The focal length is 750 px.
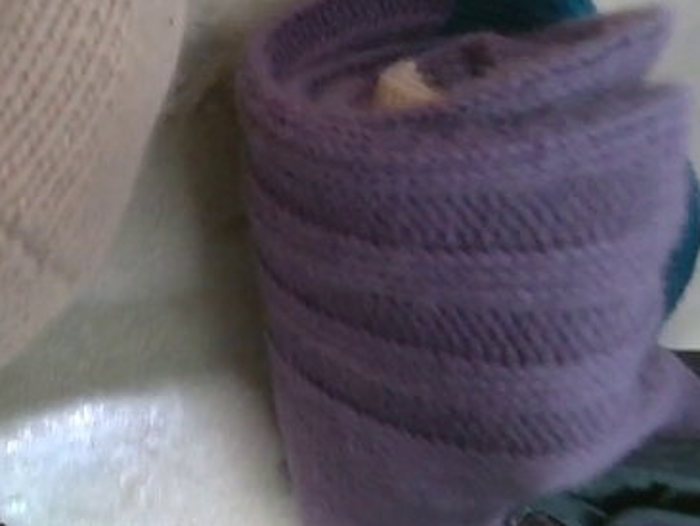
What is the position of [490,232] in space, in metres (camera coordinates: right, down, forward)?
(0.014, -0.003, 0.079)

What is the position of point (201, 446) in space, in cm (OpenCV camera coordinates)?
(-2.2, 2.8, 10.9)

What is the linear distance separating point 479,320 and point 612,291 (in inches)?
0.56

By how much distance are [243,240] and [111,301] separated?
2.1 centimetres

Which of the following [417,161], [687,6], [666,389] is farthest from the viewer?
[687,6]

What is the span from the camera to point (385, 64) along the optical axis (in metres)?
0.10

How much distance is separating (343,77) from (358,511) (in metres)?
0.06

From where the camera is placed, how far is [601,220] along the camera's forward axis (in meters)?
0.08

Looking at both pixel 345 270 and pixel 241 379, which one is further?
pixel 241 379

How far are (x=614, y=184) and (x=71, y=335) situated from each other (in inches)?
2.53

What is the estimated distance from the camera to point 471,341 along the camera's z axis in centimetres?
8.4

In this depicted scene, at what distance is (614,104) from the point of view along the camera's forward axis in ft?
0.26

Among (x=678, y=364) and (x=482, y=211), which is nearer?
(x=482, y=211)

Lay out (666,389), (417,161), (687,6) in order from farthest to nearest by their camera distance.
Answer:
(687,6) > (666,389) > (417,161)

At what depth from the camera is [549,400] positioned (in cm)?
8.5

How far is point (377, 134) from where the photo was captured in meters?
0.08

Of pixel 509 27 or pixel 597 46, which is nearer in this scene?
pixel 597 46

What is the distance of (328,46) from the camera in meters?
0.10

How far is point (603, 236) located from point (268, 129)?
3.7 centimetres

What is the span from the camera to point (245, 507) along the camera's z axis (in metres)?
0.12

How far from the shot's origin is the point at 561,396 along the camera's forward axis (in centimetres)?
8.5

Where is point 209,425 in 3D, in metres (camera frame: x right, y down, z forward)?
(-0.021, 0.024, 0.109)

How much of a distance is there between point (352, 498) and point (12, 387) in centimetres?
4.7
